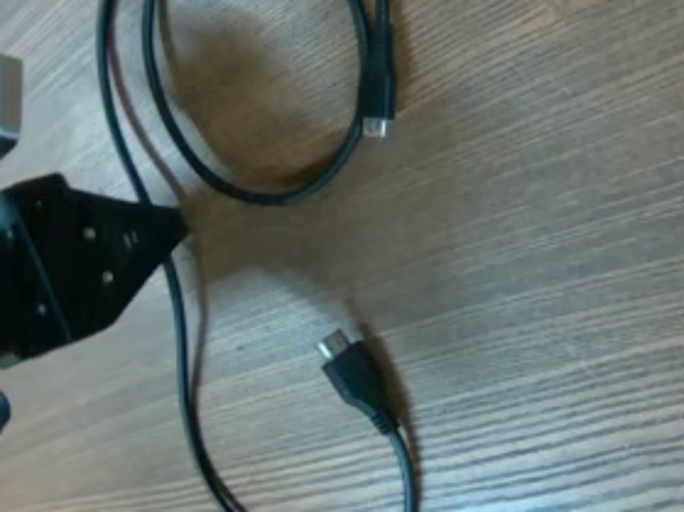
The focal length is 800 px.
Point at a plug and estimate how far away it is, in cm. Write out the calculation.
Position in the image: (354, 373)
Endpoints: (328, 336), (394, 430)
Apparent span = sqrt((394 - 328)^2 + (430 - 336)^2) = 115 px
Real span ≈ 5.2 cm
Distance = focal length * real span / apparent span = 800 * 5.2 / 115 = 36.2 cm
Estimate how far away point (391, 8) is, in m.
0.322
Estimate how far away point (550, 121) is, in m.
0.296
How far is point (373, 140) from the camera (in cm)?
33.8
